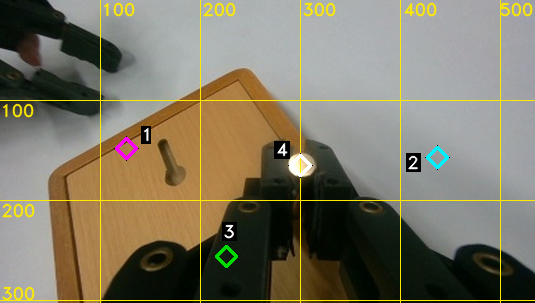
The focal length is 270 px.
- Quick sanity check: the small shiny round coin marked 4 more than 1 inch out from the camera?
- yes
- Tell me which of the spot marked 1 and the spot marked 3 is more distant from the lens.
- the spot marked 1
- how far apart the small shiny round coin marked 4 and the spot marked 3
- 1.6 inches
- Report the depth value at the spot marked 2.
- 5.2 inches
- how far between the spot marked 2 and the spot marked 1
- 5.8 inches
